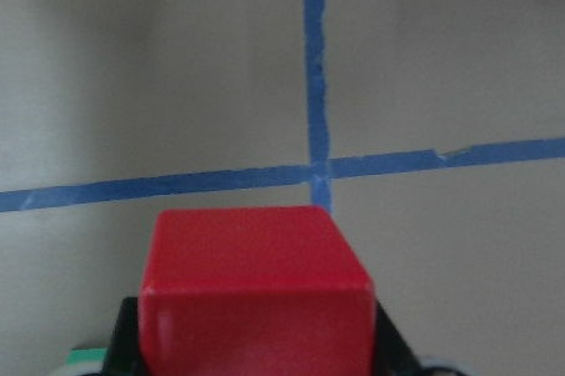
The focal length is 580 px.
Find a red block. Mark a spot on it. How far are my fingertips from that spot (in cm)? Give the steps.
Where the fingertips would meet: pixel (246, 326), depth ≈ 16.0 cm
Red block: pixel (258, 305), depth ≈ 11.9 cm
Forward = object depth - fingertip depth = 11.9 - 16.0 = -4.1 cm
Right of the fingertips ≈ -0.1 cm
Down from the fingertips ≈ -2.0 cm
Distance = √(forward² + right² + down²) = √((-4.1)² + (-0.1)² + (-2.0)²) = 4.6 cm
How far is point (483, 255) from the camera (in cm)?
28.1
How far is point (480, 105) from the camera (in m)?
0.267
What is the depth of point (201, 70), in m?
0.264
